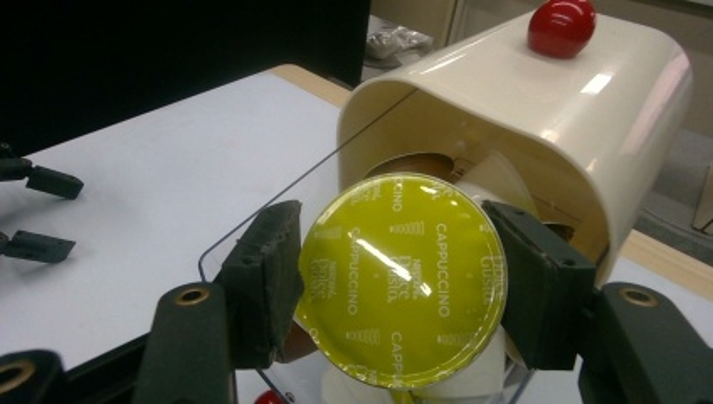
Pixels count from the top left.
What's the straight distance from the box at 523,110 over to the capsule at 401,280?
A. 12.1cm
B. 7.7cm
B
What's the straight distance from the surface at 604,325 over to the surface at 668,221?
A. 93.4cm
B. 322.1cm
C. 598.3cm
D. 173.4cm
D
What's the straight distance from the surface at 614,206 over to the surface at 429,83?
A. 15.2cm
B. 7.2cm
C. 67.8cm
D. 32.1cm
B
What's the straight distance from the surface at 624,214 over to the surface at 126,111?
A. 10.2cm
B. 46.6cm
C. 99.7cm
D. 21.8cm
C
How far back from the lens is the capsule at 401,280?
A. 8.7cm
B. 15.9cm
A
